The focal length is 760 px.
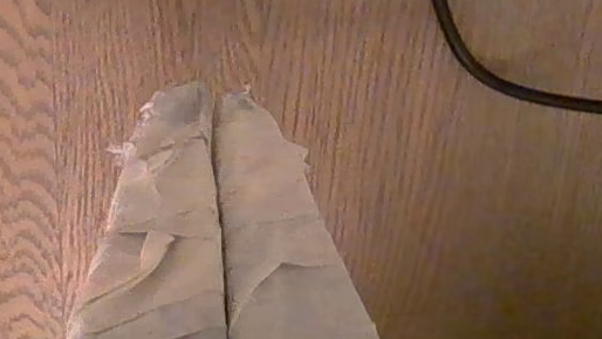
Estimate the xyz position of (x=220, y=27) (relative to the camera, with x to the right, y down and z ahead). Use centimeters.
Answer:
(-5.1, -9.0, 48.2)

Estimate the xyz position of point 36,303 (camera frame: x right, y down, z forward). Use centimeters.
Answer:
(-18.7, 9.6, 51.9)

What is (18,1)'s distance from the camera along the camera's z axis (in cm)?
45.1

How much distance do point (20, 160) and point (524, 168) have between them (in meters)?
0.338

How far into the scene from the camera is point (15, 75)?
0.465 m

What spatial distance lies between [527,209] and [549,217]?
0.056 feet

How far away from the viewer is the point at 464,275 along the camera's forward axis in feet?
1.881

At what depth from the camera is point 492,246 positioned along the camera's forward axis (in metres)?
0.570

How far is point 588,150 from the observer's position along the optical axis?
558 millimetres

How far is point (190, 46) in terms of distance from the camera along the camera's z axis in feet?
1.580

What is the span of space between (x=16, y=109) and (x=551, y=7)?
0.346 m

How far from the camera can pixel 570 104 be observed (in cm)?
53.3

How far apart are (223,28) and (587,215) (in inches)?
11.13

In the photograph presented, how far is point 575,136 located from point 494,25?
0.318 ft

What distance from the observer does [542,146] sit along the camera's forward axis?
550mm

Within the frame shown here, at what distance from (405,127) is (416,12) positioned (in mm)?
75

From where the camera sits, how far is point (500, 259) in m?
0.575

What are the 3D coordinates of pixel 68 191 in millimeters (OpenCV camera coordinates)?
(-156, 15, 497)
